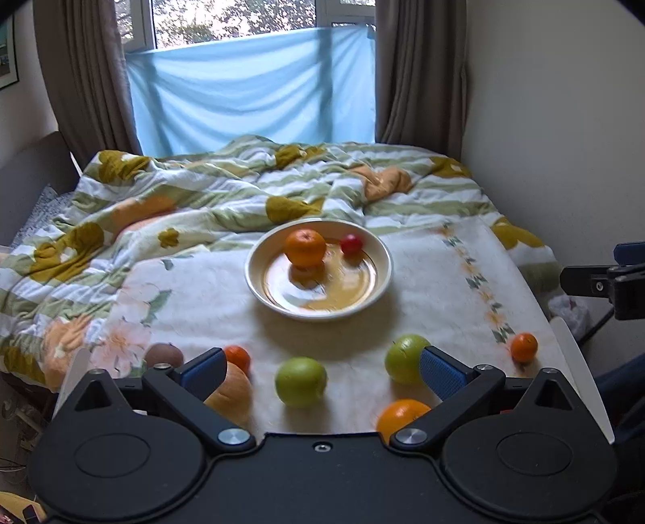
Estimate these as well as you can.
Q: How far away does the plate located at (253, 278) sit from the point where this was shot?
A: 38.3 cm
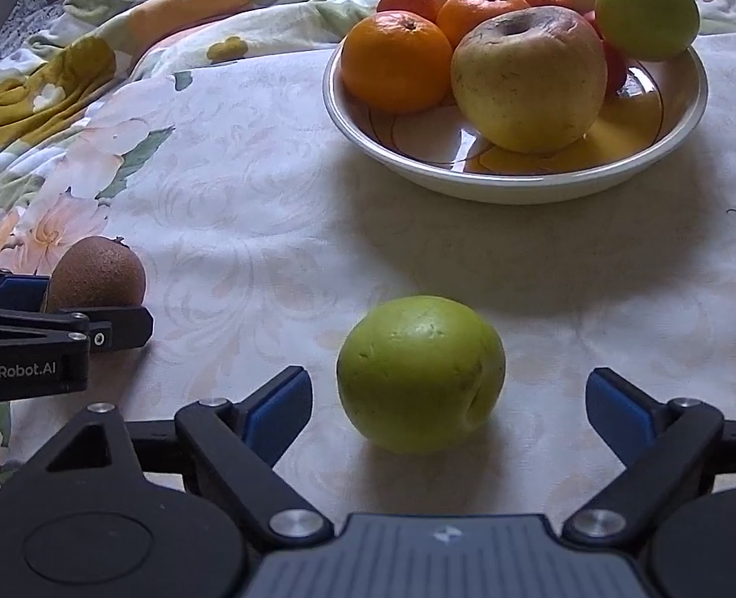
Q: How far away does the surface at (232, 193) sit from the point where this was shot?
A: 26.2 cm
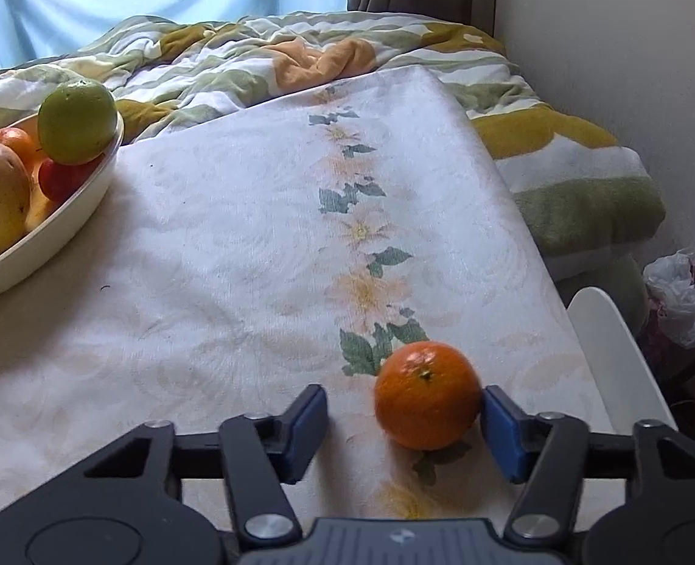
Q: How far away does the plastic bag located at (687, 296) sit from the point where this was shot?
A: 50.8 cm
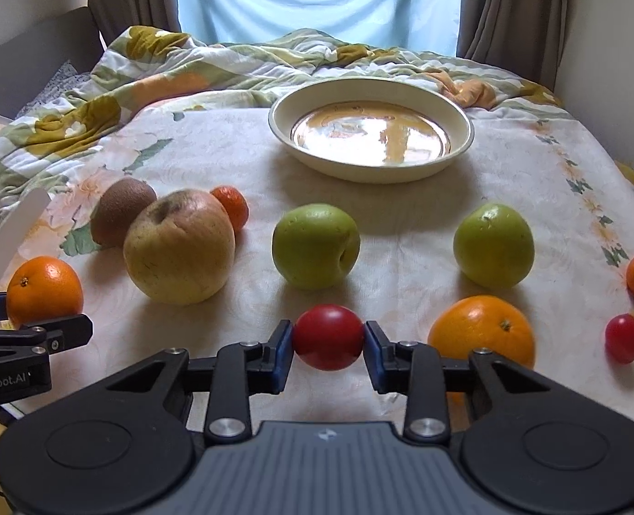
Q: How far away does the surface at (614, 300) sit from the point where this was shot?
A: 18.7 cm
